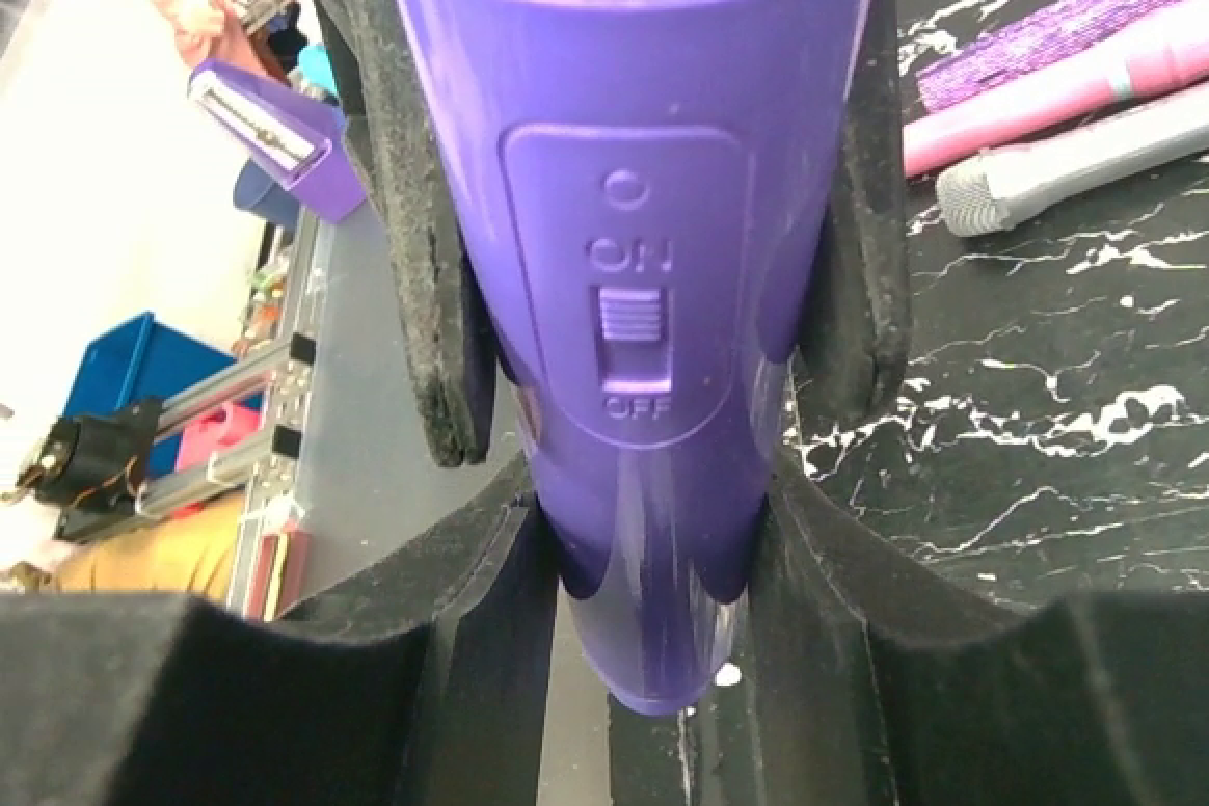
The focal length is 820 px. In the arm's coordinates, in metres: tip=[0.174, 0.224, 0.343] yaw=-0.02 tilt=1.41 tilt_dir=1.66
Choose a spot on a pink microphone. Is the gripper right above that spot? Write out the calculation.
Pink microphone: at (1185, 40)
Going straight down, the gripper lands at: (1025, 671)
Offset right in the picture ≈ 0.152 m
Offset up in the picture ≈ 0.297 m
Picture right, in the arm's axes = (cos(yaw), sin(yaw)) = (cos(-0.02), sin(-0.02)) = (1.000, -0.020)
Picture up, in the arm's axes = (-sin(yaw), cos(yaw)) = (0.020, 1.000)
Move = offset right · picture right + offset up · picture up = 0.152 · (1.000, -0.020) + 0.297 · (0.020, 1.000) = (0.158, 0.294) m
New position = tip + move = (0.174, 0.224) + (0.158, 0.294) = (0.332, 0.518) m
Distance to move = √(0.158² + 0.294²) = 0.334 m
Lined up (within 0.02 m)? 0.334 ≥ 0.02, so no
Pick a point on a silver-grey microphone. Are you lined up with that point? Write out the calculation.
Silver-grey microphone: at (1004, 185)
Going straight down, the gripper lands at: (1025, 671)
Offset right in the picture ≈ 0.048 m (measured in the arm's xy plane; from this camera angle, the point appears left of the landing spot)
Offset up in the picture ≈ 0.244 m
Picture right, in the arm's axes = (cos(yaw), sin(yaw)) = (cos(-0.02), sin(-0.02)) = (1.000, -0.020)
Picture up, in the arm's axes = (-sin(yaw), cos(yaw)) = (0.020, 1.000)
Move = offset right · picture right + offset up · picture up = 0.048 · (1.000, -0.020) + 0.244 · (0.020, 1.000) = (0.053, 0.243) m
New position = tip + move = (0.174, 0.224) + (0.053, 0.243) = (0.227, 0.467) m
Distance to move = √(0.053² + 0.243²) = 0.249 m
Lined up (within 0.02 m)? 0.249 ≥ 0.02, so no
